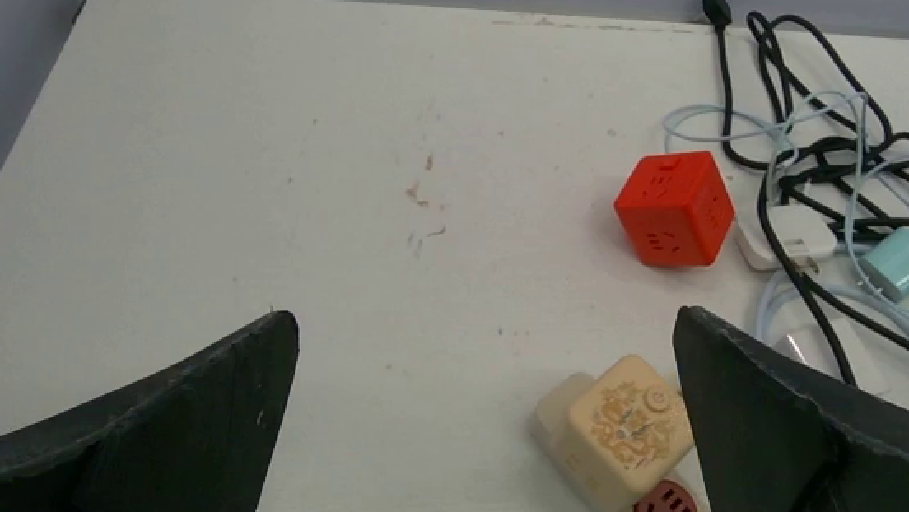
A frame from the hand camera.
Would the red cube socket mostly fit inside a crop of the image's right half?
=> yes
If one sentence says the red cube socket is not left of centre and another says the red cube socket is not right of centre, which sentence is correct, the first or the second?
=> the first
